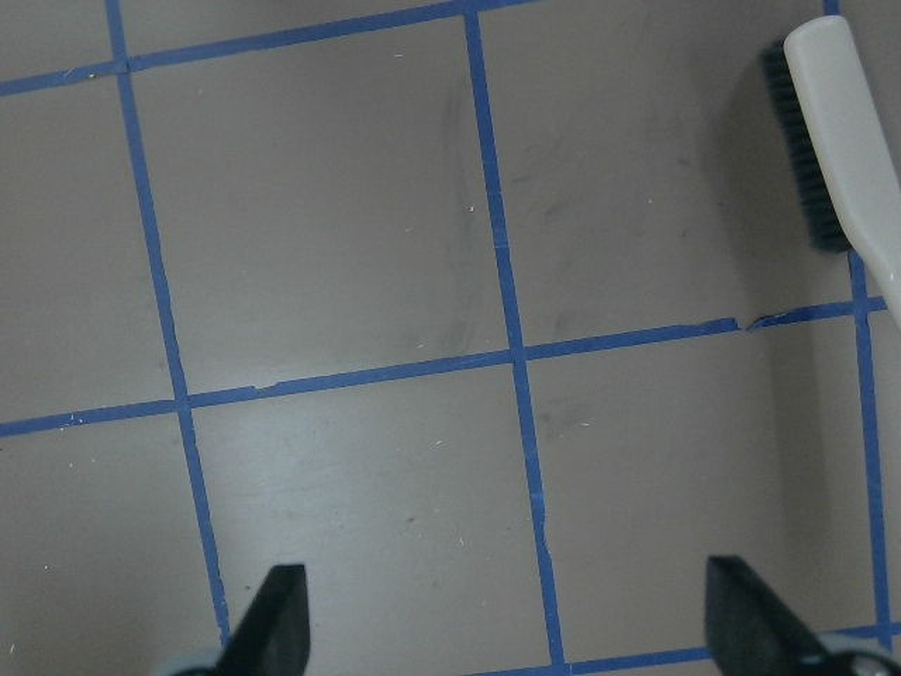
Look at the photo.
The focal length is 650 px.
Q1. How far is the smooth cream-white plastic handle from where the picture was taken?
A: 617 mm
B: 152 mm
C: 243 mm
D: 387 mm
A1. D

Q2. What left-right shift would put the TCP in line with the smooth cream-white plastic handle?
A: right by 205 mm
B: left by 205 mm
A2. A

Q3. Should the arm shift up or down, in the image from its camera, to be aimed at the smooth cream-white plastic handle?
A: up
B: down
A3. A

